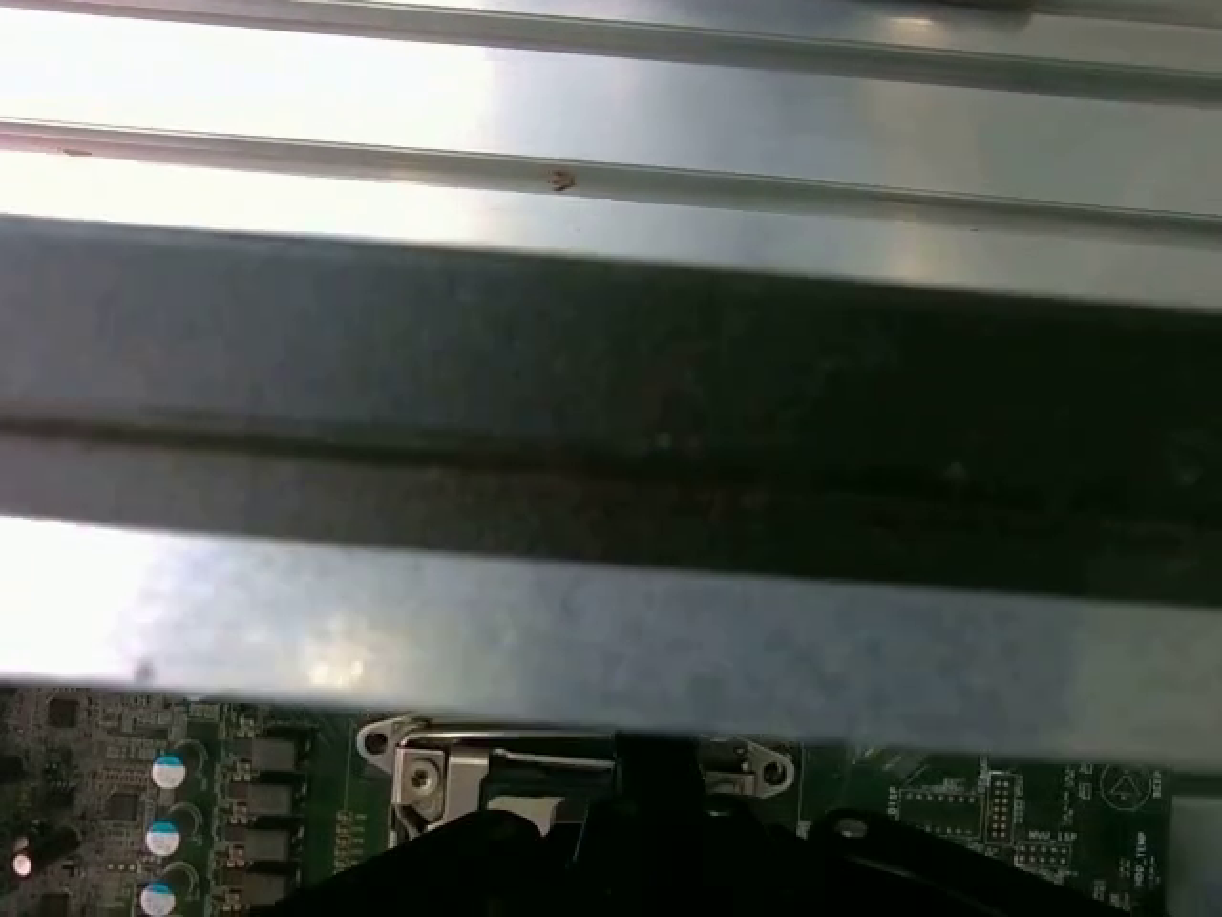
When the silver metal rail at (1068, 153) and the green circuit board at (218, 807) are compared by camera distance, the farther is the silver metal rail.
